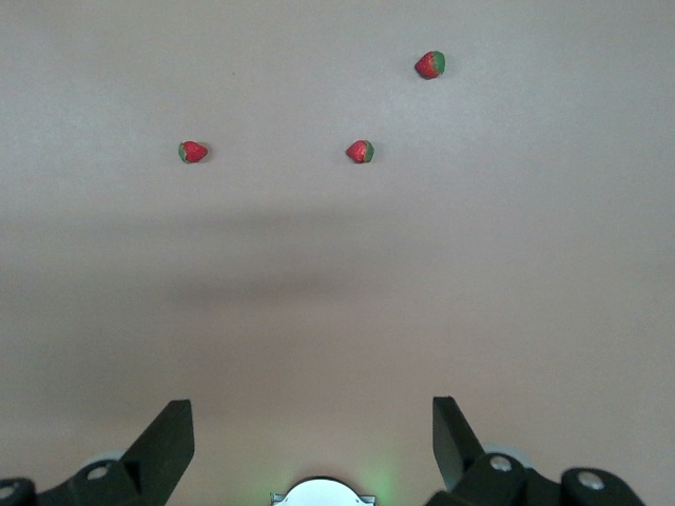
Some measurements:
From this vantage point, how far off is the spot at pixel column 632, row 19? Give it in centimetres. 52.2
What is the direct line distance between the spot at pixel column 556, row 364 and the spot at pixel column 632, row 19? Give it in centimetres. 49.7
How far does the camera sit from the spot at pixel column 487, row 43? Give it in centimetres. 53.8
